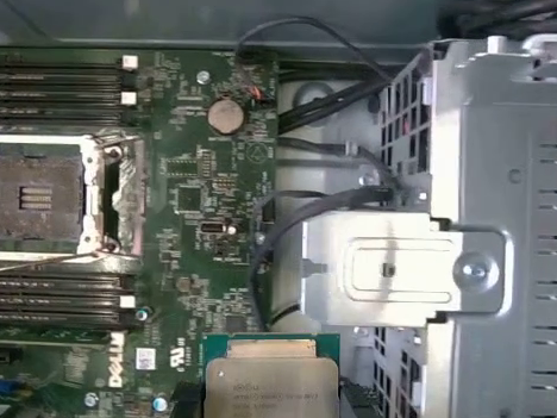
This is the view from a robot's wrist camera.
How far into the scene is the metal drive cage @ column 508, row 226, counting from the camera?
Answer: 20.4 cm
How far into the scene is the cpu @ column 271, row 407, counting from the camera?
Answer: 14.6 cm
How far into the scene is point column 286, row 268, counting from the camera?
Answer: 29.3 cm
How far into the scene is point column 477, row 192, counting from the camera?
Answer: 20.3 cm
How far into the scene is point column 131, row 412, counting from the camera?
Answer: 27.6 cm
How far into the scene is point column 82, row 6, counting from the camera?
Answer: 22.9 cm
